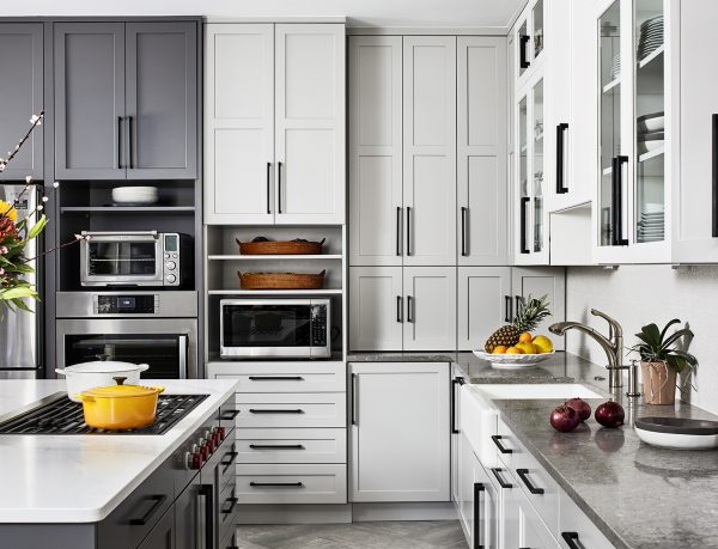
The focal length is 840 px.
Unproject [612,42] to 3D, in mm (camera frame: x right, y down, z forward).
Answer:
(758, -696, 2550)

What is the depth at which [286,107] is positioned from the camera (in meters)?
4.30

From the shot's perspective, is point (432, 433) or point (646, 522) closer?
point (646, 522)

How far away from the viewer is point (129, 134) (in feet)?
13.9

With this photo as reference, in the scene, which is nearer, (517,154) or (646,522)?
(646,522)

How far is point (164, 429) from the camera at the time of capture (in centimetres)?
224

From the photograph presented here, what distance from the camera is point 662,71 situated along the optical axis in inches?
83.8

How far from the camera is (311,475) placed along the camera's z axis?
4260 mm

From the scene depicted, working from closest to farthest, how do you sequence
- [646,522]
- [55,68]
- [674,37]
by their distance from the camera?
1. [646,522]
2. [674,37]
3. [55,68]

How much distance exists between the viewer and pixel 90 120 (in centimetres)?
424

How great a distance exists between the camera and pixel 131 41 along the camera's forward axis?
424 cm

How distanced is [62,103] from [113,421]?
8.34ft

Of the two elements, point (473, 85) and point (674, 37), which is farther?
point (473, 85)

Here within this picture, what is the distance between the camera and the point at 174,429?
2242mm

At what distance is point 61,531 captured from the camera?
1.53m

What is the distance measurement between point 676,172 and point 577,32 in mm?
1126

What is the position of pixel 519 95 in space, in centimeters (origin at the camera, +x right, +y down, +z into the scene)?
(79, -88, 416)

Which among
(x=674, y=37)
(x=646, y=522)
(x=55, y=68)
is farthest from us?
(x=55, y=68)

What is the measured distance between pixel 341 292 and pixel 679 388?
1926mm

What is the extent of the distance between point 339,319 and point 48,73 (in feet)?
6.56

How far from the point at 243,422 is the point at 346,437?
0.52 metres

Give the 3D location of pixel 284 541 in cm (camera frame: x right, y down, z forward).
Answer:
(-36, 129, 405)

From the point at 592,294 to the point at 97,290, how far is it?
246cm
